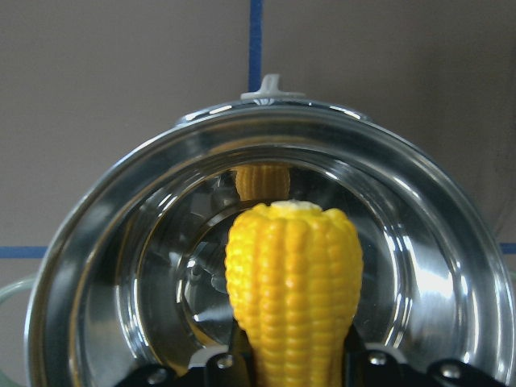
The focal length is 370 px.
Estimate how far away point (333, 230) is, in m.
0.120
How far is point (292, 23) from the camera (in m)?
0.305
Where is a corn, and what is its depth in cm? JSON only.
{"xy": [294, 264], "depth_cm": 11.8}
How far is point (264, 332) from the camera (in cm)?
12.6
